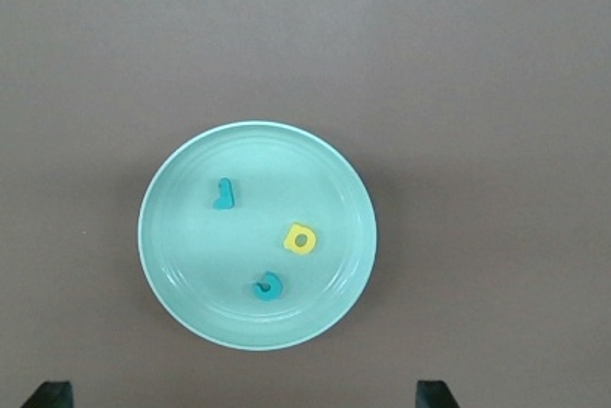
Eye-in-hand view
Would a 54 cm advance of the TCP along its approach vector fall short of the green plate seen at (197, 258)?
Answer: No.
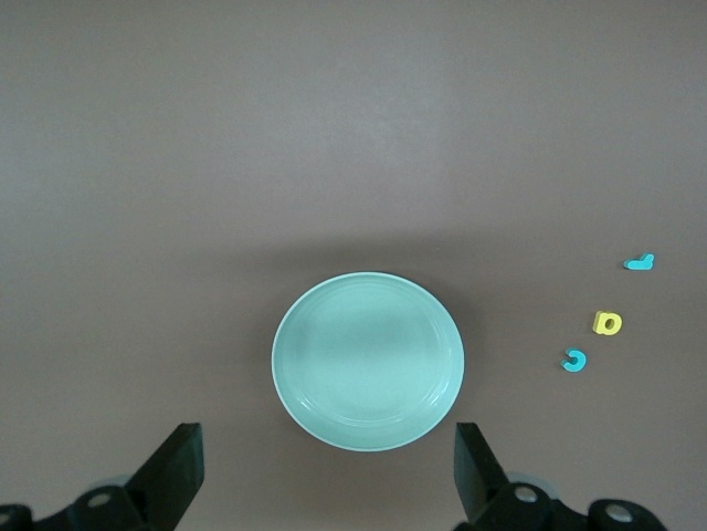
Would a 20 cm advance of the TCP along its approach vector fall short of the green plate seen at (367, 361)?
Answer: Yes.
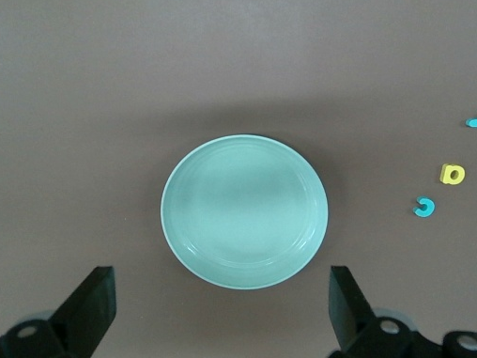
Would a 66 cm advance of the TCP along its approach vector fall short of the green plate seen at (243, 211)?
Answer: No.
